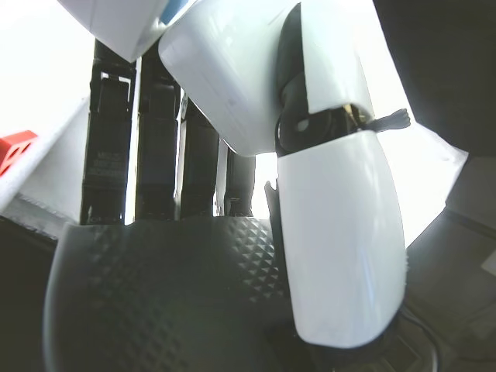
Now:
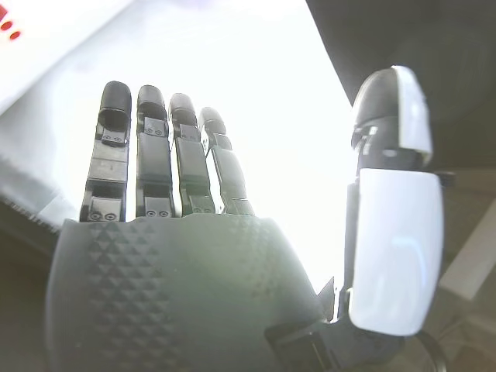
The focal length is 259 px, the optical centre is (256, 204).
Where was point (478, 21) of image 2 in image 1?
out of view
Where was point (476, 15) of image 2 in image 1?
out of view
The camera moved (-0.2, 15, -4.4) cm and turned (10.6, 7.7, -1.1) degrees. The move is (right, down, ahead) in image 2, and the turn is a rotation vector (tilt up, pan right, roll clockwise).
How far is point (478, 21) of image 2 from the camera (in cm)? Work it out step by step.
Match in image 1: out of view, so can't triangulate
Depth ≈ 57.4 cm
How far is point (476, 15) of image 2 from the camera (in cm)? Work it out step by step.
Match in image 1: out of view, so can't triangulate
Depth ≈ 56.6 cm
